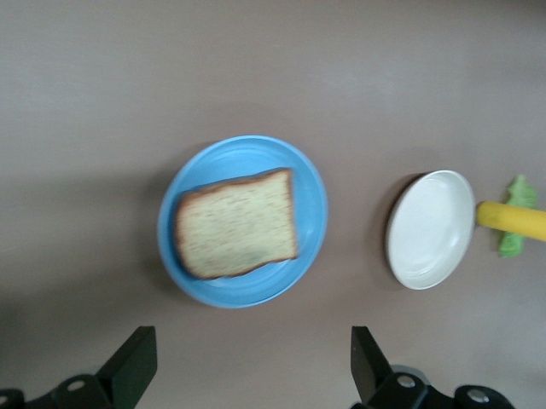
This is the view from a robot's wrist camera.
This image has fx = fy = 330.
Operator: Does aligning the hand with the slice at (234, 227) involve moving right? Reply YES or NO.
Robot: NO
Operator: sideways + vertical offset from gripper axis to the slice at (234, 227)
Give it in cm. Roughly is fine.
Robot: 4 cm left, 2 cm up
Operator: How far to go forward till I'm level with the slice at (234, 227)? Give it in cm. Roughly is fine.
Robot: approx. 21 cm
